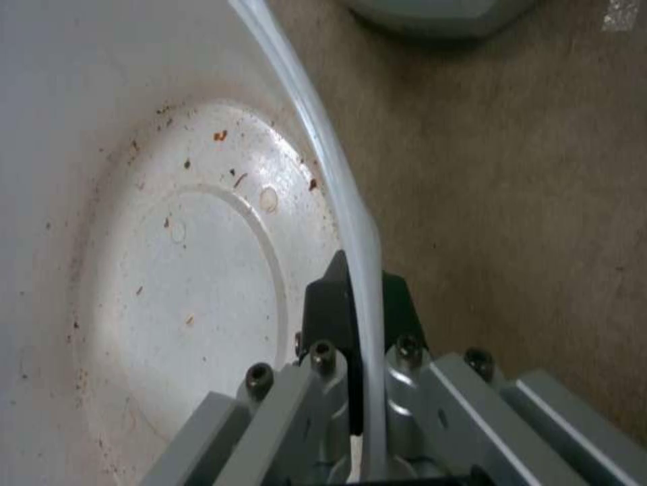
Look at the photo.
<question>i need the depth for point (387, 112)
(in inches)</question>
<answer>29.1</answer>
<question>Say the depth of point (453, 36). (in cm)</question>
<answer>61.4</answer>
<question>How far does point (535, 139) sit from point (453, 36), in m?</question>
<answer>0.216</answer>
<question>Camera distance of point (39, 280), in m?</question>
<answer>0.185</answer>
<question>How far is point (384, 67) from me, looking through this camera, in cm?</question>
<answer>73.0</answer>
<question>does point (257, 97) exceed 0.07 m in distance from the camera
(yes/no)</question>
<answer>Yes.</answer>
